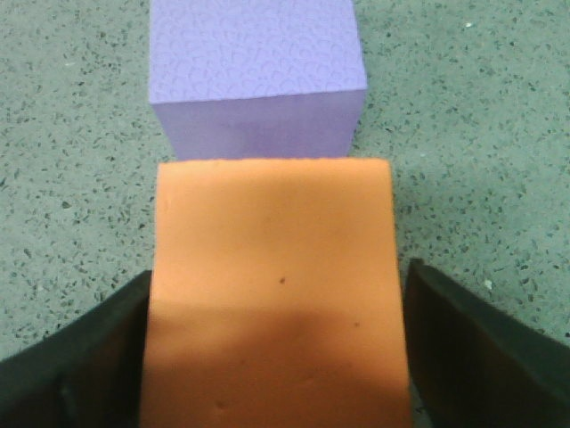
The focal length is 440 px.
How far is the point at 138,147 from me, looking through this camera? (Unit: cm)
18.0 cm.
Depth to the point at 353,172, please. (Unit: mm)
112 mm.
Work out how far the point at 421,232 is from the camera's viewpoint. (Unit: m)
0.167 m.
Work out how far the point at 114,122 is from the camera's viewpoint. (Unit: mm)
185 mm.
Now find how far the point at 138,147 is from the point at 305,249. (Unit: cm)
10.5 cm.
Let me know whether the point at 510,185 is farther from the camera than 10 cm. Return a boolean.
True
